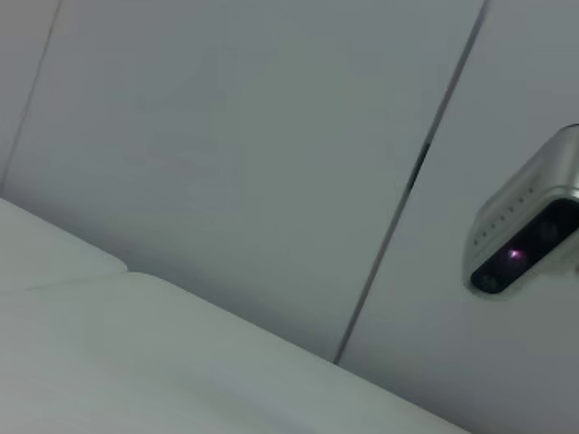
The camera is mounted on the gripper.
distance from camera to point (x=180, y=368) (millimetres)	716
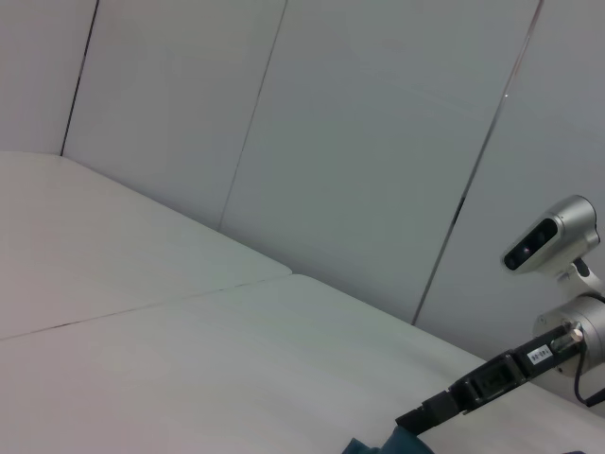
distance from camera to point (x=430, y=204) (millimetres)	872
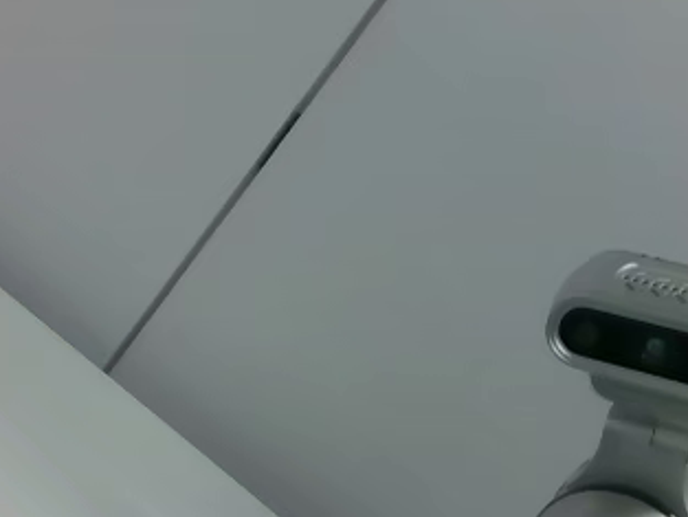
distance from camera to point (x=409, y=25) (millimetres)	835
